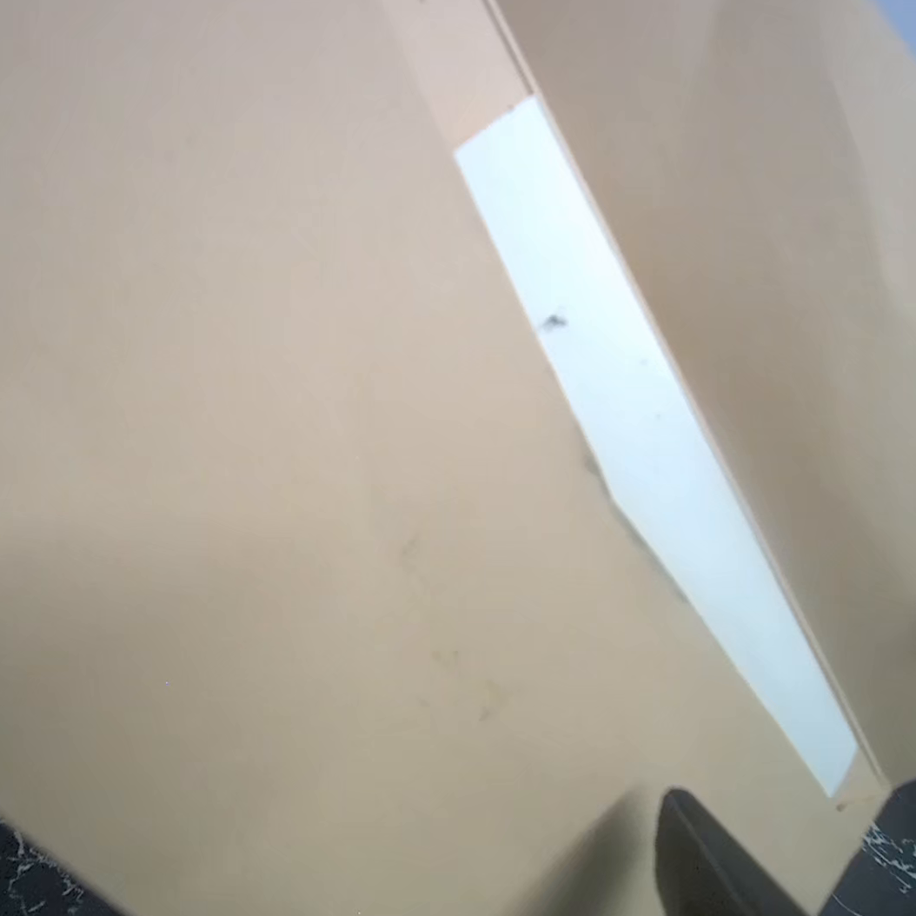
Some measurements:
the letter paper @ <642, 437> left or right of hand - right
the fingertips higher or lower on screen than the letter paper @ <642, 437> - lower
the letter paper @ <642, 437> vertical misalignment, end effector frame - up: 5 cm
